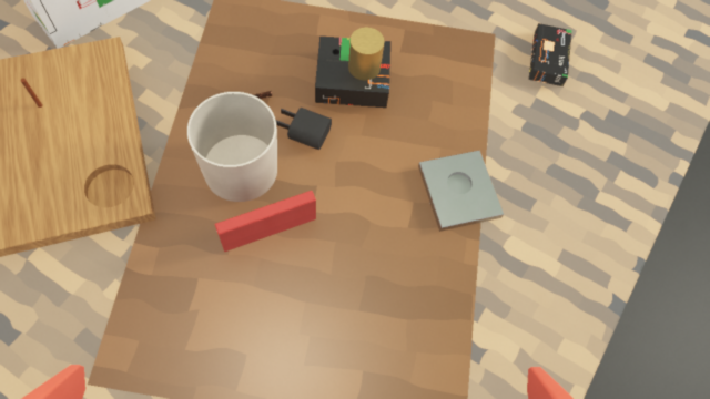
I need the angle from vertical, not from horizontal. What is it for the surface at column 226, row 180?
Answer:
roughly 2°
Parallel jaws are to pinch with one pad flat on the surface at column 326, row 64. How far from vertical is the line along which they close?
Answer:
roughly 0°
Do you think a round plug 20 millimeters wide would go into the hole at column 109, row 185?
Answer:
yes
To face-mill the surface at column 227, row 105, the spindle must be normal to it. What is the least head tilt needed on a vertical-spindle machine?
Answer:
roughly 88°
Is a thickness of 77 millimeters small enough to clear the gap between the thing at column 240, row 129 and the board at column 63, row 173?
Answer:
no
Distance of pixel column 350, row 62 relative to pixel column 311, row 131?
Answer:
roughly 70 millimeters
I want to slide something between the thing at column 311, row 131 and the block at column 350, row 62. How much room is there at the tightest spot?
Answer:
roughly 17 millimeters
